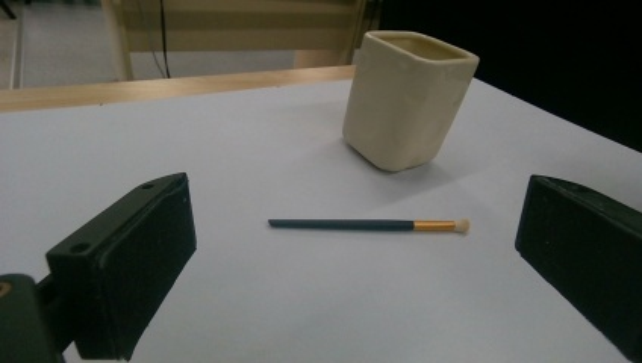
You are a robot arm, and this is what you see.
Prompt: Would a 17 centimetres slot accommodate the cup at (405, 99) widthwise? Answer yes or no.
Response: yes

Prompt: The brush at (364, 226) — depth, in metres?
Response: 0.247

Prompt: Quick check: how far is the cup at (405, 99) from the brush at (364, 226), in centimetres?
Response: 10.7

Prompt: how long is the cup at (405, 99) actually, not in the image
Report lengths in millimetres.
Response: 135

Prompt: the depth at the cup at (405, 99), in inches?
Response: 10.4

